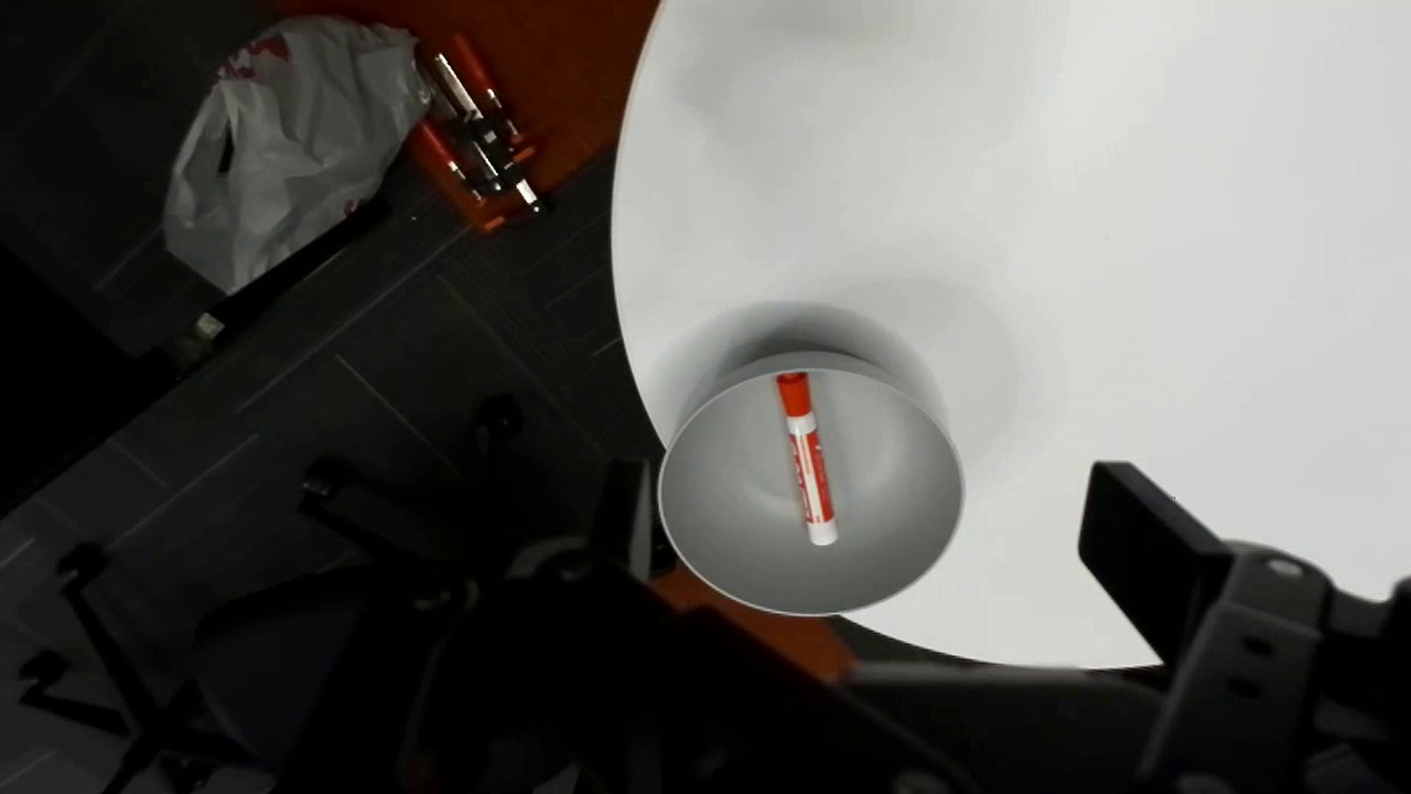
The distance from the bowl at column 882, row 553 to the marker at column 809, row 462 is 7.4 cm.
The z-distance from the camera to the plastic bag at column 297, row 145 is 91.7 cm.
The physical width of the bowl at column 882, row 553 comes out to 16.6 cm.
